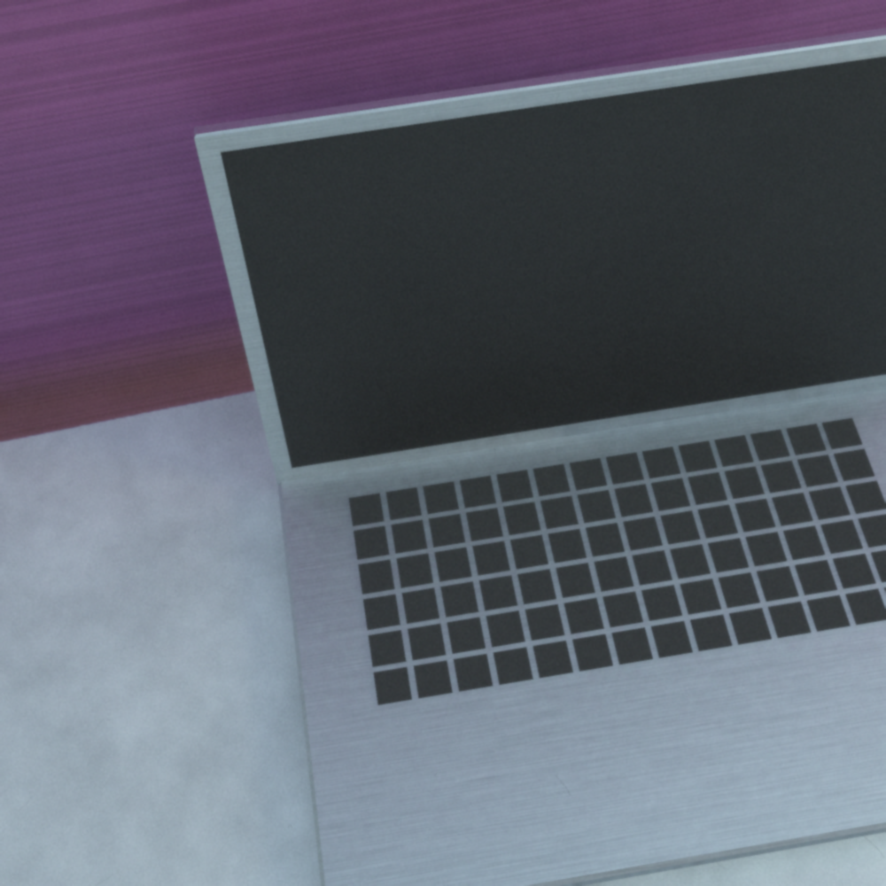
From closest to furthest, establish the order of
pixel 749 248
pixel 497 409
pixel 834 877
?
pixel 834 877 → pixel 749 248 → pixel 497 409

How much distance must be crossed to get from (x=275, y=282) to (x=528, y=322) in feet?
0.400

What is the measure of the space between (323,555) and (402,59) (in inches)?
9.41

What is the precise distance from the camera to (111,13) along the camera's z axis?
0.531 m

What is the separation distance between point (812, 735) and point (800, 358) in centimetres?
19.0

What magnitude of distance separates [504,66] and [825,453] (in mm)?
252

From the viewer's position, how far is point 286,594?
0.645 meters

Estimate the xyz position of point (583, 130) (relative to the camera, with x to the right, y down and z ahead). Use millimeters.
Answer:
(59, -131, 545)

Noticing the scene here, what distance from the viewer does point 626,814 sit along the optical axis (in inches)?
22.42

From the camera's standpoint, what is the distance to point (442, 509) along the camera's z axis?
65.2cm

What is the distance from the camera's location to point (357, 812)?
0.574m

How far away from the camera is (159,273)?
668mm

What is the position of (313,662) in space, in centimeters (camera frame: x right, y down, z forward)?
(-6.1, 10.4, 61.2)

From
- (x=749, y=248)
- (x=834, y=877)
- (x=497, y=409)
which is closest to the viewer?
(x=834, y=877)

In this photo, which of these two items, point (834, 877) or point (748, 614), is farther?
point (748, 614)

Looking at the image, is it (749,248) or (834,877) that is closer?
(834,877)

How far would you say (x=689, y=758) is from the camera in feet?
1.908

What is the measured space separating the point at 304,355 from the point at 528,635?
0.169m

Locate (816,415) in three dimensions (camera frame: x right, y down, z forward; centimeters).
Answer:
(19.4, -1.4, 67.3)

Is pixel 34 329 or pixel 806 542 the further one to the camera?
pixel 34 329

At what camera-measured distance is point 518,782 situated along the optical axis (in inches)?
22.78

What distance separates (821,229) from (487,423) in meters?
0.186

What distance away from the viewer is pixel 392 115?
52.8 centimetres
